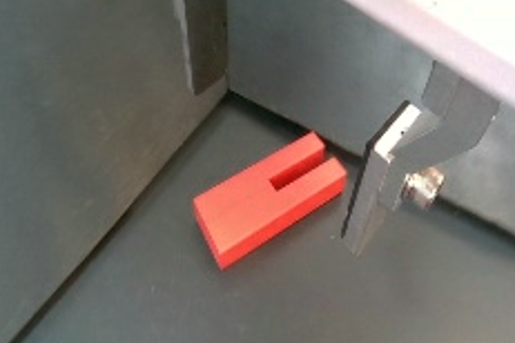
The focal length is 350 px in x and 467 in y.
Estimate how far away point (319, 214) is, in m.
0.246
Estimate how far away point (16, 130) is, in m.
0.200
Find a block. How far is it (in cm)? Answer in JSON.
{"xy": [255, 203], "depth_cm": 23.1}
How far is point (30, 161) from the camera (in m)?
0.203
